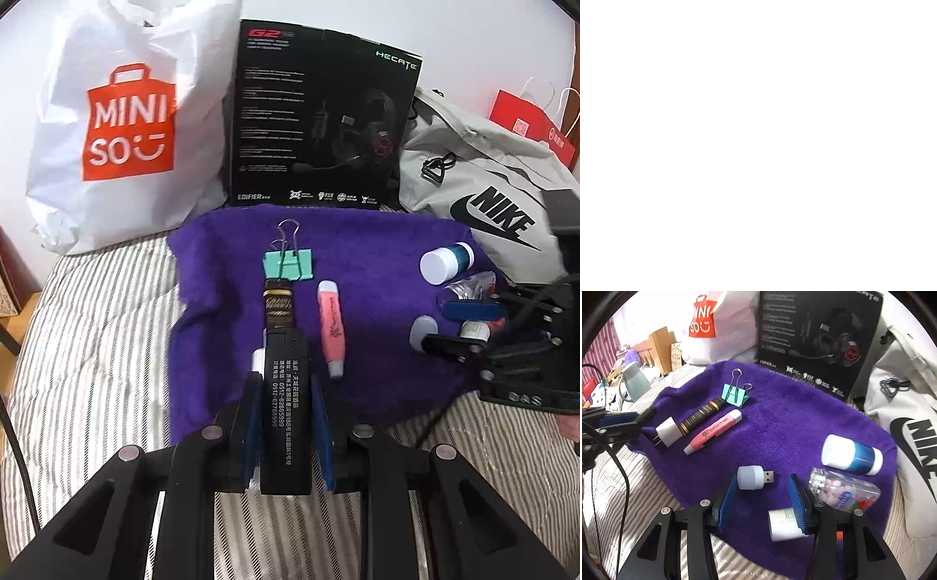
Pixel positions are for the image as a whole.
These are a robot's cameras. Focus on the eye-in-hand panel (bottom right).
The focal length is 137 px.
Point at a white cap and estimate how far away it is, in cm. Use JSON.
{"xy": [783, 524], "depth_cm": 9.2}
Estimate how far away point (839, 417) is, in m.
0.172
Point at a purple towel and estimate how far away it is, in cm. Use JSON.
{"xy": [781, 415], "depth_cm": 19.0}
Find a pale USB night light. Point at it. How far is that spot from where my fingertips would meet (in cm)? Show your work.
Where the fingertips would meet: at (763, 479), depth ≈ 12.9 cm
Pale USB night light: at (753, 476), depth ≈ 12.2 cm
Forward = object depth − fingertip depth = 12.2 − 12.9 = -0.7 cm
Right of the fingertips ≈ -0.9 cm
Down from the fingertips ≈ -0.5 cm
Distance = √(forward² + right² + down²) = √((-0.7)² + (-0.9)² + (-0.5)²) = 1.2 cm
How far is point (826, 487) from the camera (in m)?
0.106
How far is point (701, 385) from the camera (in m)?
0.202
